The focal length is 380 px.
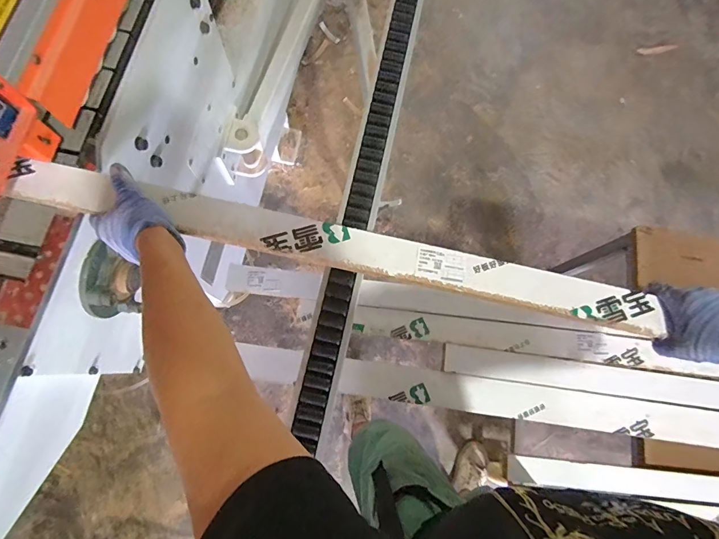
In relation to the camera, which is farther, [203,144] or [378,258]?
[203,144]

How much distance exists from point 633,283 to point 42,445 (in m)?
1.091

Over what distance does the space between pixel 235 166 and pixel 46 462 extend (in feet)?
2.413

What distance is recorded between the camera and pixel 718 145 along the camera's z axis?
1704 millimetres

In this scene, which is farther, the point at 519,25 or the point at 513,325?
the point at 519,25

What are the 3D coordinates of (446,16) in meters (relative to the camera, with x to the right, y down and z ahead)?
(0.419, -1.232, 1.862)

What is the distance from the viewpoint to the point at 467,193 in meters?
1.613

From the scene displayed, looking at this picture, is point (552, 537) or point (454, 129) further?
point (454, 129)

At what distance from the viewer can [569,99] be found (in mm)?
1770

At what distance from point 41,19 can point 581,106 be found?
6.505 feet

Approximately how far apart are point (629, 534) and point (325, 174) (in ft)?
4.661

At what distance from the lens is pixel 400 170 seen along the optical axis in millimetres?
1606

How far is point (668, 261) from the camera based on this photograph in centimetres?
77.6

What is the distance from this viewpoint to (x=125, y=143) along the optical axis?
556mm

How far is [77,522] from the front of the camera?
1.390 meters

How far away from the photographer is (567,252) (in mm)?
1583

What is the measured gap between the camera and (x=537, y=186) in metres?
1.608

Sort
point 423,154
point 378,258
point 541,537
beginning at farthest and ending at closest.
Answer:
1. point 423,154
2. point 378,258
3. point 541,537

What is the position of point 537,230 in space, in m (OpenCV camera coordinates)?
(0.738, -0.164, 1.591)

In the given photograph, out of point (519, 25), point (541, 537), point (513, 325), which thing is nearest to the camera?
point (541, 537)

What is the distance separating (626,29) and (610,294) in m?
2.093

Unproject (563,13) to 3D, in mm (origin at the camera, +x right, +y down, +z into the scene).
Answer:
(1004, -1261, 1896)

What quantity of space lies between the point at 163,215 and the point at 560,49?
2.094m
